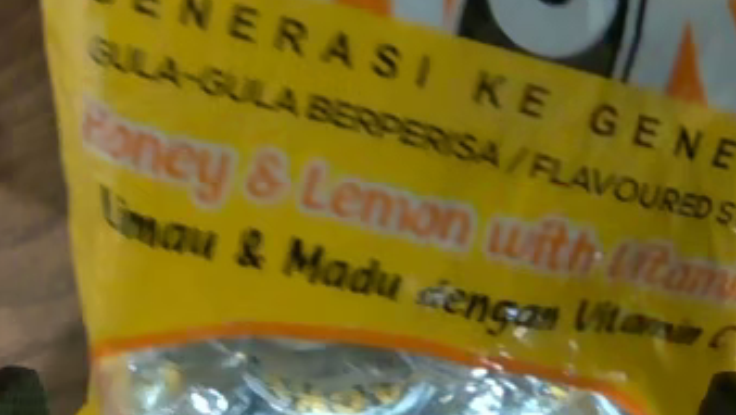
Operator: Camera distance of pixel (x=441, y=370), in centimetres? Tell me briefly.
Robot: I'd say 8.8 cm.
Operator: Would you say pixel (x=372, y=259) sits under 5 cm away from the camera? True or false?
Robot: False.
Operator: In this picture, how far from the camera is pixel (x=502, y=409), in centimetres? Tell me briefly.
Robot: Estimated at 9.0 cm.
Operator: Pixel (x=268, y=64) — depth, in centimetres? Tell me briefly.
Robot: Pixel (x=268, y=64) sits about 7.3 cm away.
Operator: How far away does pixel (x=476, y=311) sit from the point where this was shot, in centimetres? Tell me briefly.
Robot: The depth is 8.5 cm.
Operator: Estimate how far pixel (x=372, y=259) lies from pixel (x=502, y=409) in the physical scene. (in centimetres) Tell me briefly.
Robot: approx 2.7 cm
